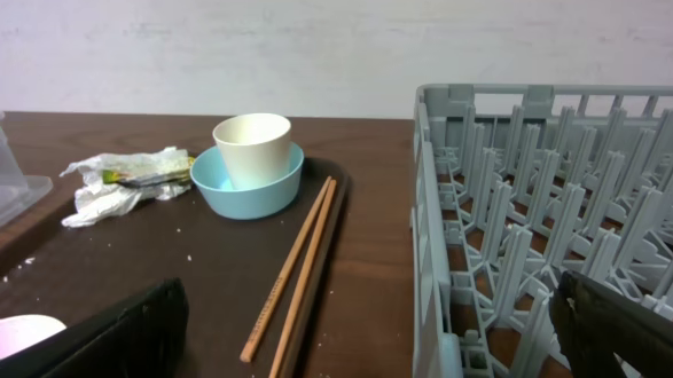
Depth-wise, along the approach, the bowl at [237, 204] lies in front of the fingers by 9.7 in.
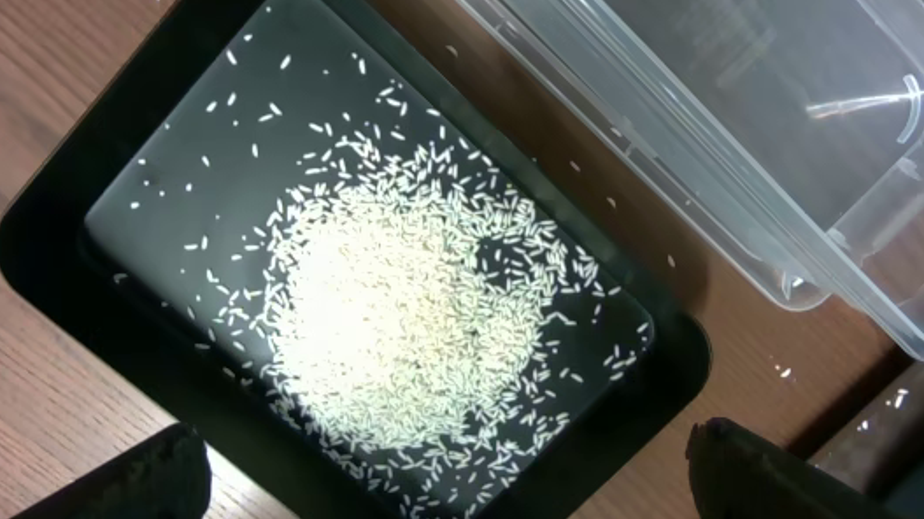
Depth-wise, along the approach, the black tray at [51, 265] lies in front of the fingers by 6.1 in.
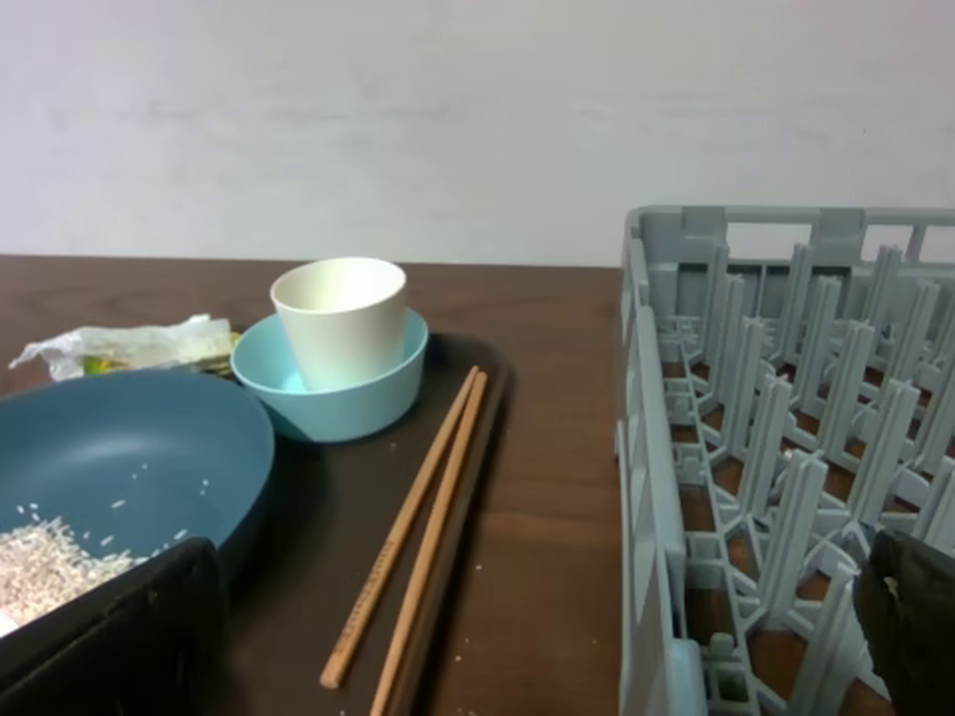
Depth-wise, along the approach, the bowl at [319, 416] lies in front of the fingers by 9.7 in.
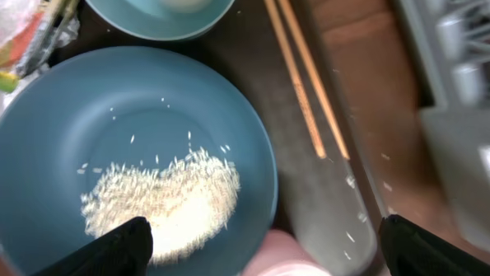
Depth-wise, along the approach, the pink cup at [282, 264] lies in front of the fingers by 2.1 in.
